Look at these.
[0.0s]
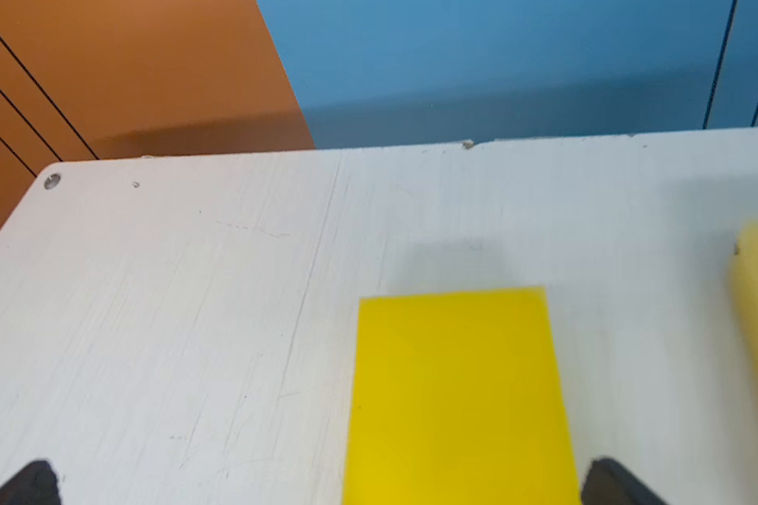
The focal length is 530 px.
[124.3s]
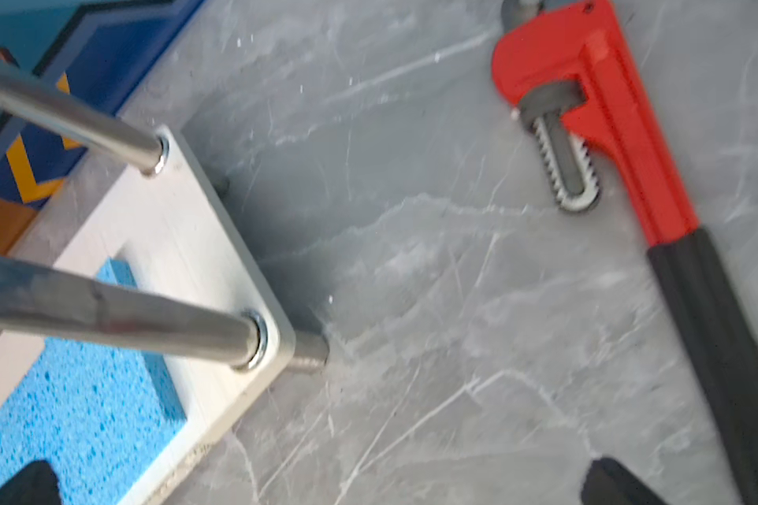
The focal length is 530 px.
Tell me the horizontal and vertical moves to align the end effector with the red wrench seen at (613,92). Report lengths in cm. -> right: 14.5, up: 0.8
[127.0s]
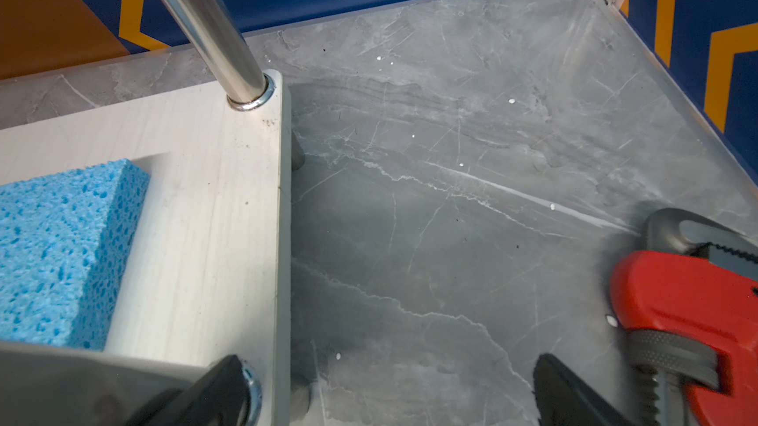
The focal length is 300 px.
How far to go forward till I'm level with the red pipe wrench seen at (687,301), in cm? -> 4.7
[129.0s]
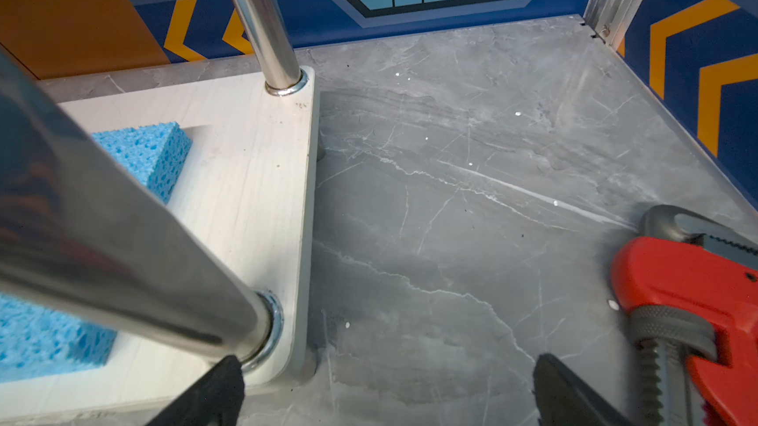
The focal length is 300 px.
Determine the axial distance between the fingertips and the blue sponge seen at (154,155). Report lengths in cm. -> 9.0
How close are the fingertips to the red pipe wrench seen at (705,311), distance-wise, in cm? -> 16.1
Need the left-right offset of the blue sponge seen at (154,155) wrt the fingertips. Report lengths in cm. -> left: 12.8
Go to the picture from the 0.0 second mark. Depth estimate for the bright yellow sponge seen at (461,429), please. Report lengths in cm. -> 17.2
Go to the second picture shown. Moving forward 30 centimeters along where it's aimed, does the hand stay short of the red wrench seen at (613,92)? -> No
